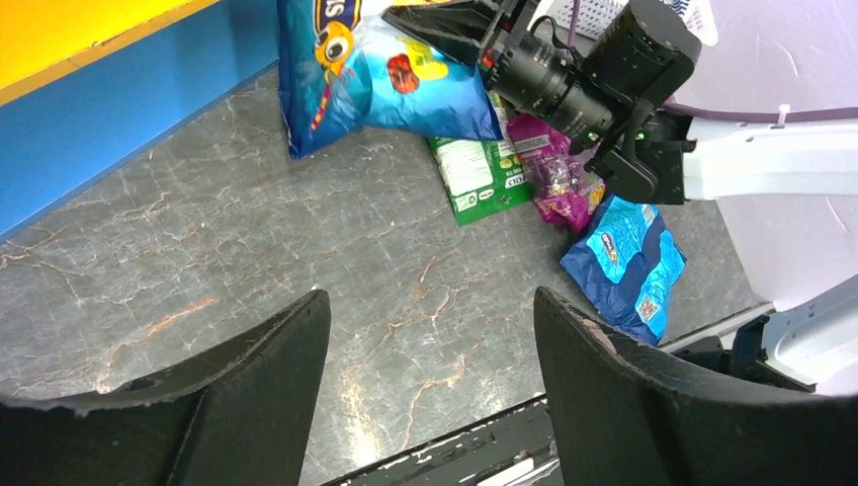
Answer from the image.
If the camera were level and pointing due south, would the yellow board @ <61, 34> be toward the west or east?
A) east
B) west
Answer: A)
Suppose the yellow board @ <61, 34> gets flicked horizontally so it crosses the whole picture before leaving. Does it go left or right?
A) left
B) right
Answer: B)
